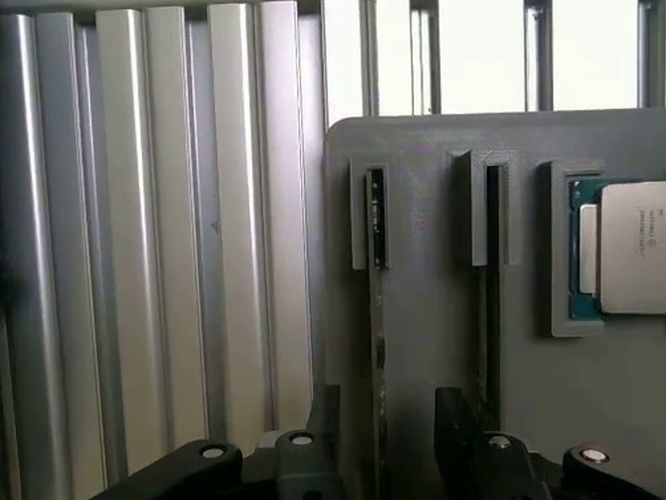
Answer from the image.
If you stretched a string from the ram near [378, 317] straight to the point at [474, 0], how long would it be? Report lengths in cm. Roughly is fine. Answer in JSON.
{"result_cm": 12}
What is the distance between the grey holder near [451, 146] and the processor near [662, 250], measured point to point? Report lengths in cm. Roughly is fine. Answer in JSON.
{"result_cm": 8}
Estimate the true distance between the point at [352, 391] and the point at [8, 338]. Report lengths in cm. Roughly is fine. Answer in JSON.
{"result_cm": 13}
Who's closer to the camera, the point at [8, 338] or the processor near [662, 250]? Answer in JSON.
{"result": "processor near [662, 250]"}
Distance, the point at [646, 398] to the point at [171, 53]? Report lengths in cm. Roughly is fine. Answer in JSON.
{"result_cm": 21}
how far away is the point at [646, 398] from the camera in this shot
Report lengths in cm. Roughly is fine. Answer in JSON.
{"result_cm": 18}
What's the z-distance of the ram near [378, 317] from the camera? Report lengths in cm. Roughly is fine. Answer in JSON.
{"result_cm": 17}
the depth at the grey holder near [451, 146]? Report lengths in cm. Roughly is fine. Answer in JSON.
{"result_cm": 18}
